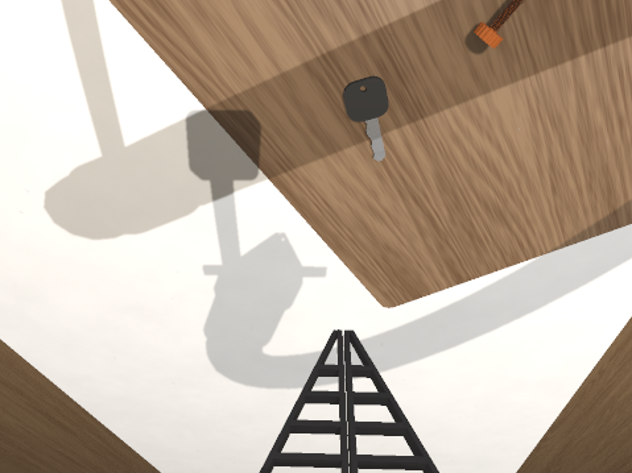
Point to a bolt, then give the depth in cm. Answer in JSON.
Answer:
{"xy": [499, 21], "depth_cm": 20.1}

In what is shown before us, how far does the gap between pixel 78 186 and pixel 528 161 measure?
1.031 ft

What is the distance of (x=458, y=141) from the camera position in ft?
0.848

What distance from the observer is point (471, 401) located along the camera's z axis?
52.3cm

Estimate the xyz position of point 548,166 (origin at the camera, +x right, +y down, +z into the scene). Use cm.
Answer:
(15.7, -4.7, 27.2)

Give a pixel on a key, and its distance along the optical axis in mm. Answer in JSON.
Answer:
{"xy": [368, 108], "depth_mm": 240}

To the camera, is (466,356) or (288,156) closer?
(288,156)

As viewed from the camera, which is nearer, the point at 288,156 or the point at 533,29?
the point at 533,29

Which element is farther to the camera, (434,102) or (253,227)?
(253,227)

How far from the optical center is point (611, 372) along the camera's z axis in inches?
86.05

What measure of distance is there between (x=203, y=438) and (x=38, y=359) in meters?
0.281

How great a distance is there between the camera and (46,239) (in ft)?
1.052

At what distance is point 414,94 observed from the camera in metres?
0.236

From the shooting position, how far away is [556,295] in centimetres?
36.9

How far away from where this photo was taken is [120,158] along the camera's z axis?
0.267m

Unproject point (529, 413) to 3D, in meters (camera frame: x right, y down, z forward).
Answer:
(0.289, 0.239, 0.546)

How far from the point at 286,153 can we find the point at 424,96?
0.092 metres

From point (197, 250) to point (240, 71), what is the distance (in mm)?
158

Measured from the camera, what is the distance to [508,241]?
0.321 m
